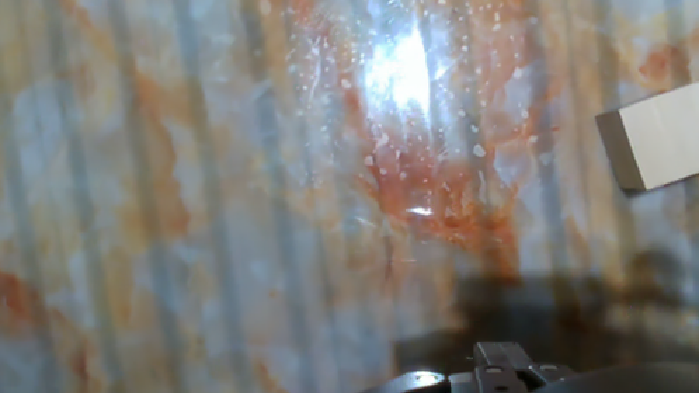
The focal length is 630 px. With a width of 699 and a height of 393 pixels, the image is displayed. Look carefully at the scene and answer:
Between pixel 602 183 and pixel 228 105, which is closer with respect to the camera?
pixel 602 183

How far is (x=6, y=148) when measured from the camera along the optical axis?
0.46 metres

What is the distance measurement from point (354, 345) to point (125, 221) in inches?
7.08

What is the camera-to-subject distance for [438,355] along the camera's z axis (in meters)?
0.43

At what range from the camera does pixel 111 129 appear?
448 mm

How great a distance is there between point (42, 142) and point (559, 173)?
352mm

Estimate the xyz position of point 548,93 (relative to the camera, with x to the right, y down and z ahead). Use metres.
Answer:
(0.130, -0.068, 0.411)

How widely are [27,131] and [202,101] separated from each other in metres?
0.12

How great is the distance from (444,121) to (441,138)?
0.01 meters

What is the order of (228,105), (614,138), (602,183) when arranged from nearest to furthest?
1. (614,138)
2. (602,183)
3. (228,105)

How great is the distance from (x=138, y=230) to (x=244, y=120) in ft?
0.35

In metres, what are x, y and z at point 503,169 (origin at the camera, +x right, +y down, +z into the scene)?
(0.102, -0.018, 0.418)

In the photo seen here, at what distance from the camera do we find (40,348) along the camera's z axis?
1.521 feet

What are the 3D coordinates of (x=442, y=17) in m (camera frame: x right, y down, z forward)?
(0.061, -0.117, 0.417)

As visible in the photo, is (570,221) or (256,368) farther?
(256,368)

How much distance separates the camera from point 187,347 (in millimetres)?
450

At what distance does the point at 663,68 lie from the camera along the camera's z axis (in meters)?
0.40

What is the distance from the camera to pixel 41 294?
461mm

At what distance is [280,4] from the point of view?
0.43 m

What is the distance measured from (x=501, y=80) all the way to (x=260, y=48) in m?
0.16

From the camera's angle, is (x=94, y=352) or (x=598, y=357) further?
(x=94, y=352)

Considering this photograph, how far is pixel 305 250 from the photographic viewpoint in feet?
1.43

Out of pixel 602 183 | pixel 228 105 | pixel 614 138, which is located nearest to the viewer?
pixel 614 138
